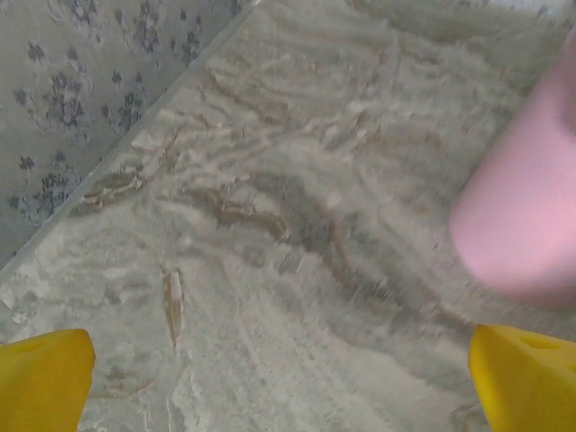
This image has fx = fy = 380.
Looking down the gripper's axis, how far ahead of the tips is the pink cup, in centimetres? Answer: 12cm
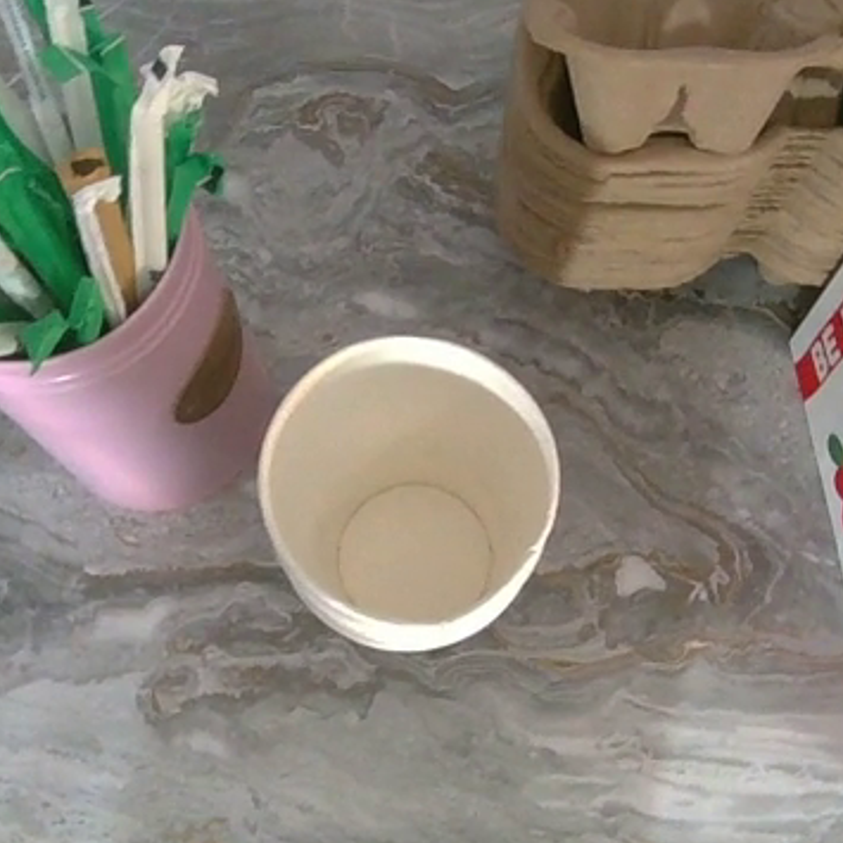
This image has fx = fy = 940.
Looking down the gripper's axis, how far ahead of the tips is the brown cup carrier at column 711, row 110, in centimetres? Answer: 27cm
